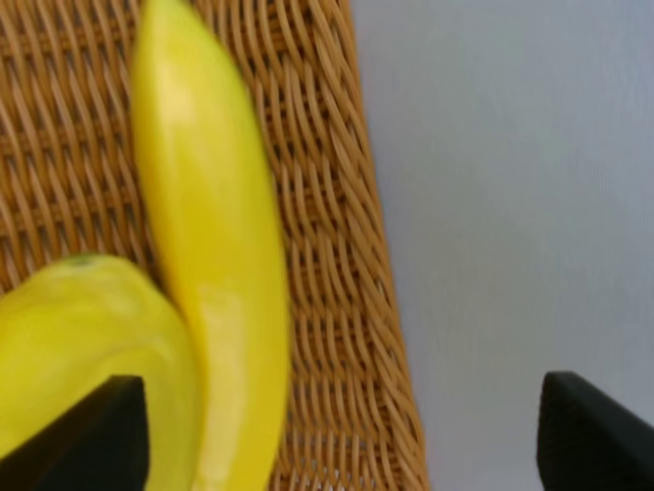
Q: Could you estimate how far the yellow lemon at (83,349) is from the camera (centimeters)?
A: 14.1 cm
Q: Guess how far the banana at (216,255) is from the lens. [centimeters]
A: 16.3 cm
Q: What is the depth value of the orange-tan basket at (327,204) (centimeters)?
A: 18.3 cm
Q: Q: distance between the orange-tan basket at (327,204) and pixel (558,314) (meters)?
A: 0.073 m
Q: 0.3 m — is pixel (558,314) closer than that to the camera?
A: yes
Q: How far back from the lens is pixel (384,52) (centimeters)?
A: 16.9 cm
